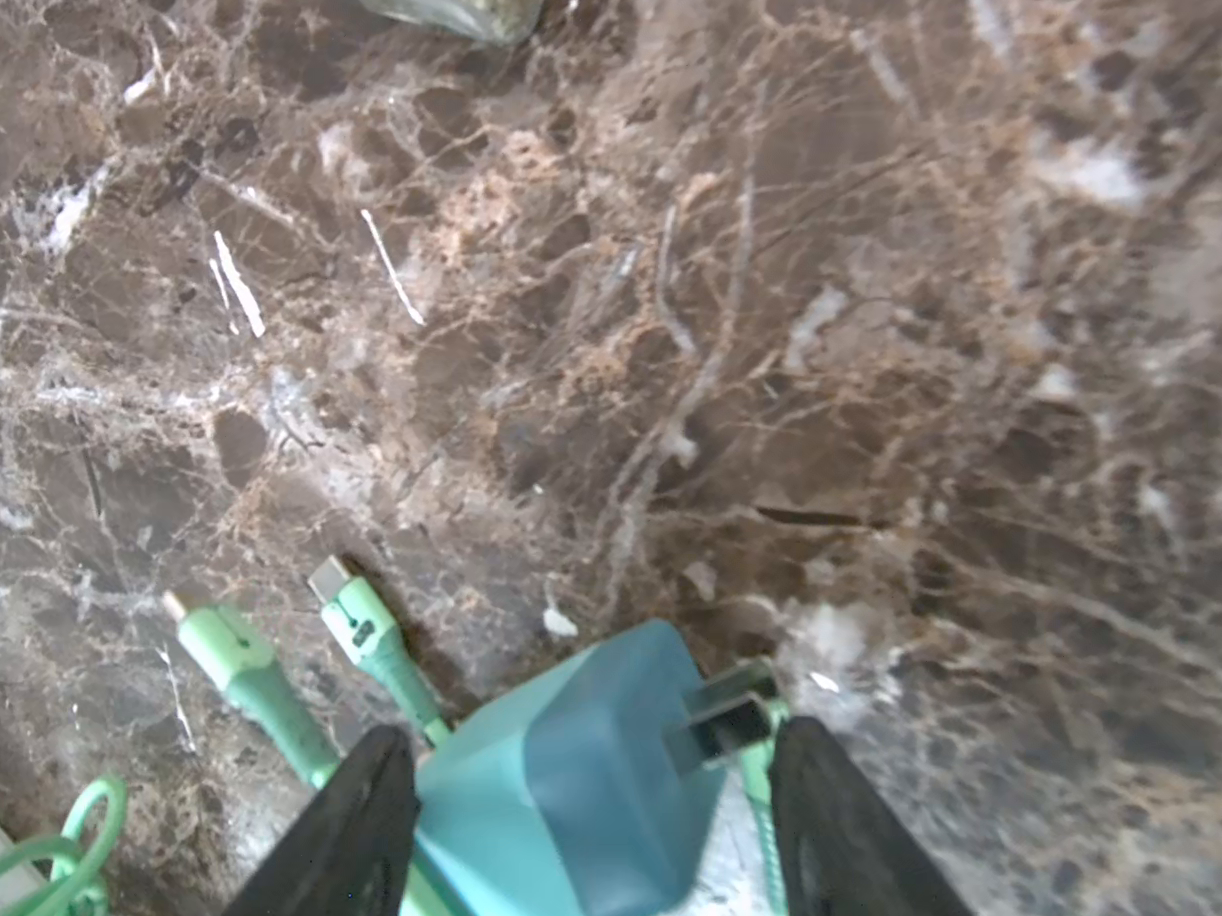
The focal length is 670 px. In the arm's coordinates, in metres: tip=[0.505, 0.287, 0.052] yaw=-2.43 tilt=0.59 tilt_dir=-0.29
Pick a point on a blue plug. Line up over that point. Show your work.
Blue plug: at (573, 807)
Where the gripper would land: (588, 758)
Offset right in the image ≈ 0.001 m
Offset up in the image ≈ -0.002 m
Image right, in the arm's axes = (cos(yaw), sin(yaw)) = (cos(-2.43), sin(-2.43)) = (-0.757, -0.653)
Image up, in the arm's axes = (-sin(yaw), cos(yaw)) = (0.653, -0.757)
Move = offset right × image right + offset up × image up = 0.001 × (-0.757, -0.653) + (-0.002) × (0.653, -0.757) = (-0.002, 0.001) m
Goal = tip + move = (0.505, 0.287) + (-0.002, 0.001) = (0.503, 0.288) m
Length of the move = √((-0.002)² + 0.001²) = 0.002 m
Lined up before moving (within 0.02 m)? 0.002 < 0.02, so yes
